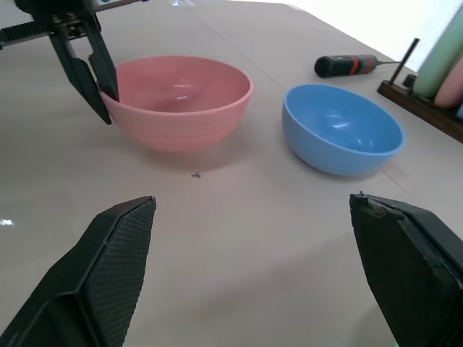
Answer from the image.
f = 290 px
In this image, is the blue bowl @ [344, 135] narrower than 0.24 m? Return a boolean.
True

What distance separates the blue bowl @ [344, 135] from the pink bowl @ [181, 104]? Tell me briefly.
0.205 m

